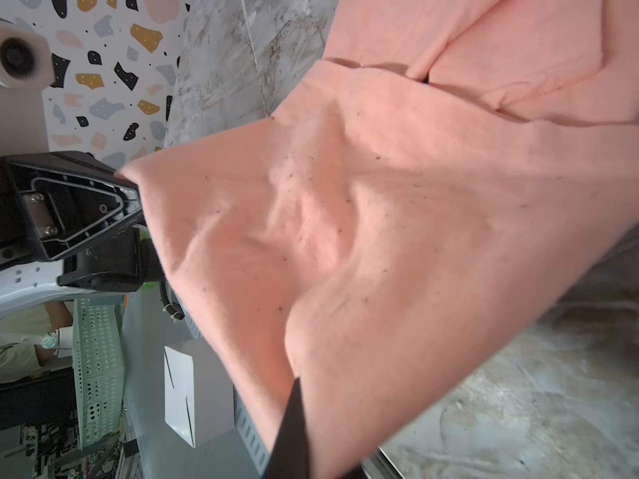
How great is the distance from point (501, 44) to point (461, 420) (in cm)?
19.8

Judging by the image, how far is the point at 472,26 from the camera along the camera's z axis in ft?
0.493

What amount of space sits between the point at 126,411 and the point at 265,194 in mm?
758

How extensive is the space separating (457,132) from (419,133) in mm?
22

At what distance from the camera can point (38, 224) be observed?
0.556ft

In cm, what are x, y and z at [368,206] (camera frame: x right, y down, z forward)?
(2.5, -1.6, 14.0)

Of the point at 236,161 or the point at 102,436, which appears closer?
the point at 236,161

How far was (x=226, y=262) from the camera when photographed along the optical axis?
137 mm

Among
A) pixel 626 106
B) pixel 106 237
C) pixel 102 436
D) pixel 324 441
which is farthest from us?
pixel 102 436

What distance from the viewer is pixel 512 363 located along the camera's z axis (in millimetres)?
149

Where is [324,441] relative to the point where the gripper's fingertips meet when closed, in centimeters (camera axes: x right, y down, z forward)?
(0.4, -0.3, -2.9)

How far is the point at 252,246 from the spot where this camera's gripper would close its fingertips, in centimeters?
7.6

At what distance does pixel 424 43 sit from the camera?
0.170m

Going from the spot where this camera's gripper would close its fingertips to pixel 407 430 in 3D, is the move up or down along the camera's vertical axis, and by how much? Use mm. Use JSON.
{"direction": "down", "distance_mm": 72}

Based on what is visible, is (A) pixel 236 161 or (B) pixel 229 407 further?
(B) pixel 229 407

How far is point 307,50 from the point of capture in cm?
27.0

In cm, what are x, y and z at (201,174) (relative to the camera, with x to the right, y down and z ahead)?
(-7.9, -4.1, 17.8)

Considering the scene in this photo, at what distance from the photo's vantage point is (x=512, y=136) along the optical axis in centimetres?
12.8

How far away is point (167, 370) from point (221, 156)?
0.931ft

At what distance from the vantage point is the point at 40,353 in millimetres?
997

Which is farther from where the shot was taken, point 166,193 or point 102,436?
point 102,436

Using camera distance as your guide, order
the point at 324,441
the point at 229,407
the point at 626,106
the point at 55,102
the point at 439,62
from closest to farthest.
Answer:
1. the point at 324,441
2. the point at 626,106
3. the point at 439,62
4. the point at 229,407
5. the point at 55,102

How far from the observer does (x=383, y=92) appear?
0.178 metres

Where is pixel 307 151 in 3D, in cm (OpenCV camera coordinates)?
(-0.8, -5.4, 17.7)

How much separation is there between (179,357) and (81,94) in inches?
20.62

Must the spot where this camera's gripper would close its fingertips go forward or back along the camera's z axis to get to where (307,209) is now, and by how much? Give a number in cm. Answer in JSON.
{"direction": "forward", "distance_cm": 5.7}

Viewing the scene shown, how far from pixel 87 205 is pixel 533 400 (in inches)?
11.38
